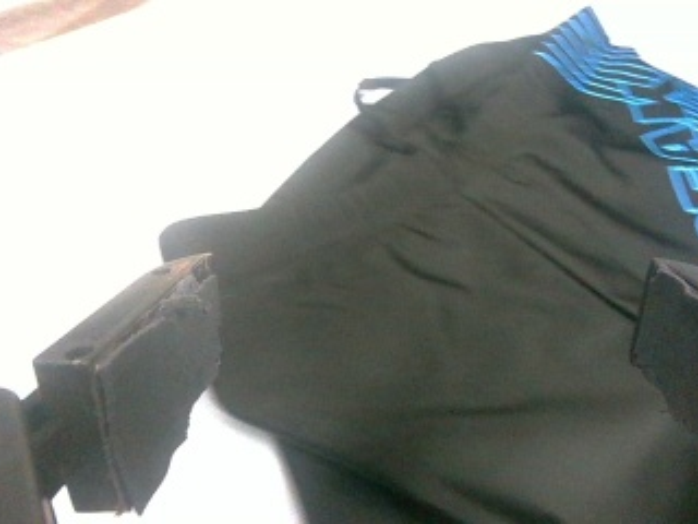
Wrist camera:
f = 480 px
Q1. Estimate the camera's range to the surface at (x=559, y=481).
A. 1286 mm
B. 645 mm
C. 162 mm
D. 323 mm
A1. C

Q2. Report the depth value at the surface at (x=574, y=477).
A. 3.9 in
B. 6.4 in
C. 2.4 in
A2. B

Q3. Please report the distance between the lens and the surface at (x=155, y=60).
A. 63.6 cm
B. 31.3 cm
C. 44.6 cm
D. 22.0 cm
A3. B

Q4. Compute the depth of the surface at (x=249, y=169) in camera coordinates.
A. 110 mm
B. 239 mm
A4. B

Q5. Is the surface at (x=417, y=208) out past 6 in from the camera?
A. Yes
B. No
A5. A

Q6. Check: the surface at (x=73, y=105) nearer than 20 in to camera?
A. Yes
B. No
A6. A

